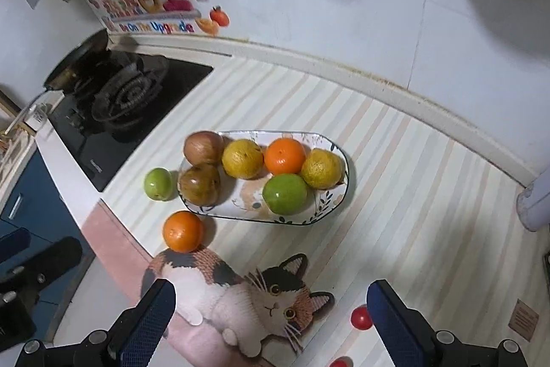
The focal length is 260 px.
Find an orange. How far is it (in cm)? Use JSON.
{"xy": [182, 231], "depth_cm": 36.0}
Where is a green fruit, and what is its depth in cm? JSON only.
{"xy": [159, 184], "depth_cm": 40.9}
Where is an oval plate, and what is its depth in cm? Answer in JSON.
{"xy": [337, 200], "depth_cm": 35.5}
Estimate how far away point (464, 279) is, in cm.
29.8
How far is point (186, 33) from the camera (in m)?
0.60
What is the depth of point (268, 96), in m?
0.49
